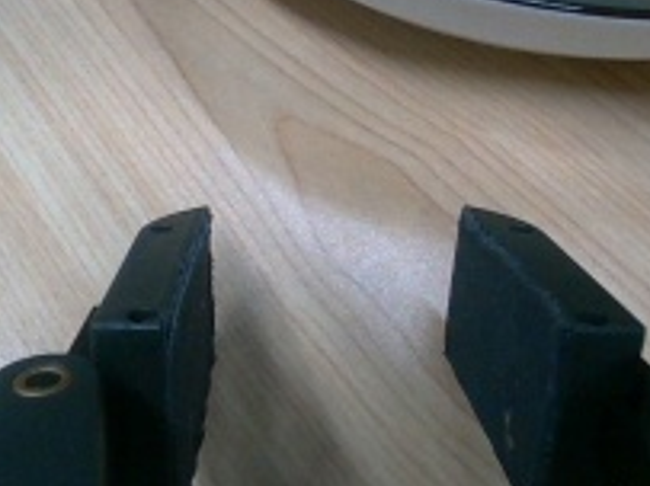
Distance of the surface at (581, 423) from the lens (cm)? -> 6.9 centimeters
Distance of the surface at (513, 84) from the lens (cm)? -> 14.1 centimeters
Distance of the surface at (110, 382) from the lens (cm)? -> 7.0 centimeters
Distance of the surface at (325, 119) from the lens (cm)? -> 13.5 centimeters
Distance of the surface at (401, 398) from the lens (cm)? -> 10.8 centimeters
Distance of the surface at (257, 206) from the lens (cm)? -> 12.4 centimeters
